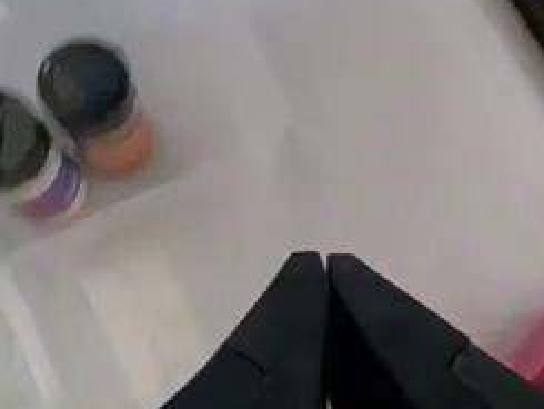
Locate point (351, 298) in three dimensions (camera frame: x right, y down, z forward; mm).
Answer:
(10, 11, 88)

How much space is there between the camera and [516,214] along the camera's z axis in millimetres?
446

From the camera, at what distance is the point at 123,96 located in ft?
1.130

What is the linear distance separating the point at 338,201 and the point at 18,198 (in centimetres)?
18.7

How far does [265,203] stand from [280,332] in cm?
36.2

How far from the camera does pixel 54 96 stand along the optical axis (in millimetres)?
333

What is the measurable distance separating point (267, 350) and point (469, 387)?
0.065 feet

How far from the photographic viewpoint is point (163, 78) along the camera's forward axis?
45.4 cm

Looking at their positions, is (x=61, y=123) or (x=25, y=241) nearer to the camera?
(x=61, y=123)

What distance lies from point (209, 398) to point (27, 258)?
1.270 ft

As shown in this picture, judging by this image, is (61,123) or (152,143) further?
(152,143)

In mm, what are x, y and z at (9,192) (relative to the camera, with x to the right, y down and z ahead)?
(-126, -6, 343)

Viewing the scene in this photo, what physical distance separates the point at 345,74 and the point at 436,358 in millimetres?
402

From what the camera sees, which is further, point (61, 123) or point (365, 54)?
point (365, 54)

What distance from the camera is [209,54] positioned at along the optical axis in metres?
0.459

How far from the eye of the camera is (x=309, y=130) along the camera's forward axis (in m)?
0.451

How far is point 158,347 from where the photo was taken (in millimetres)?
419

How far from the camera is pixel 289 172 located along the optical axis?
44.5 centimetres

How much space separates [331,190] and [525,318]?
137mm

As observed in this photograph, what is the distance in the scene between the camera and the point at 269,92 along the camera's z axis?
1.495 ft

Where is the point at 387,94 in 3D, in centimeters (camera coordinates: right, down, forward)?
(7.4, -7.1, 45.9)
